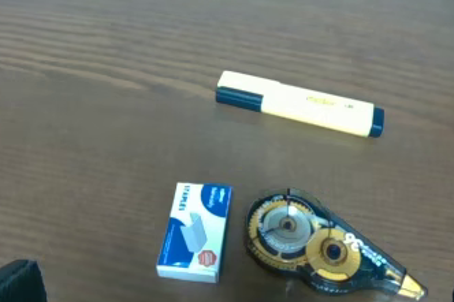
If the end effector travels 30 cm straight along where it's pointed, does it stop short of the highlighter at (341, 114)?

no

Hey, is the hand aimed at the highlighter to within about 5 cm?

no

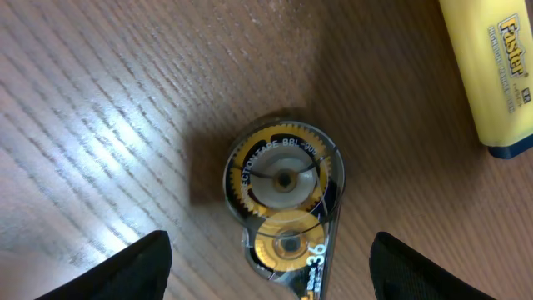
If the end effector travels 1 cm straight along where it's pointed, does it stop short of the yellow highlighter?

yes

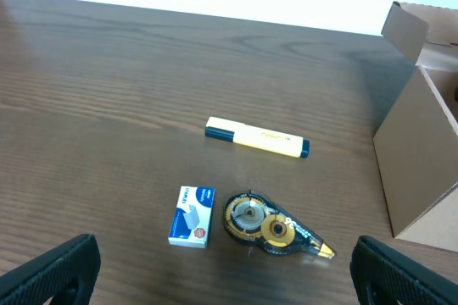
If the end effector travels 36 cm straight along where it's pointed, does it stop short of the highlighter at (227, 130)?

no

